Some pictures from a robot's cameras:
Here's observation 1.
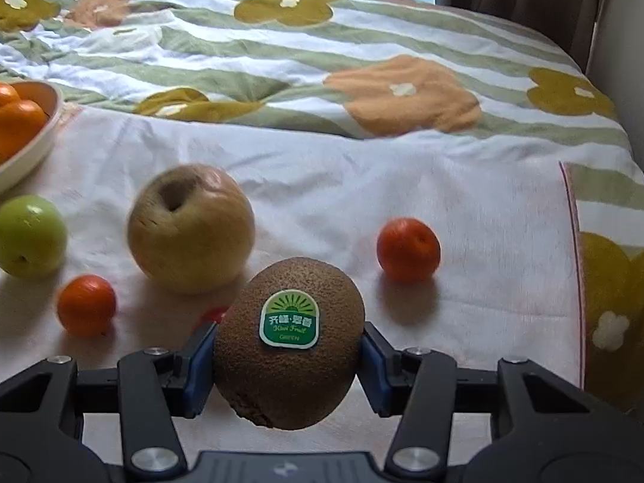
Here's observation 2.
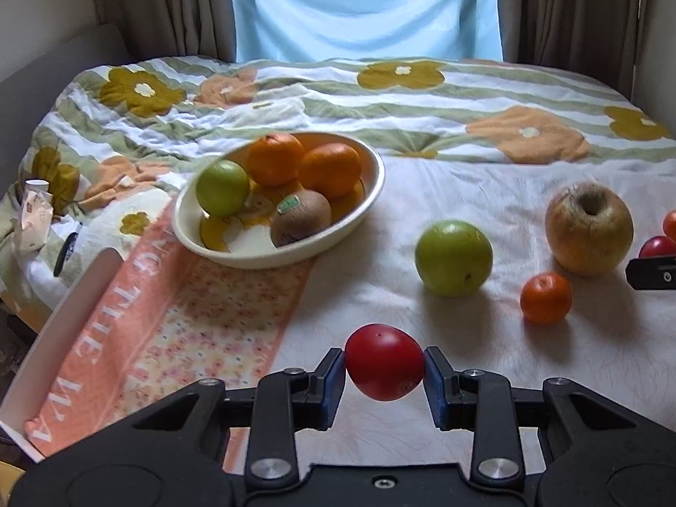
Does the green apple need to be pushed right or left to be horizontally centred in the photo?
left
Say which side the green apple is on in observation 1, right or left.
left
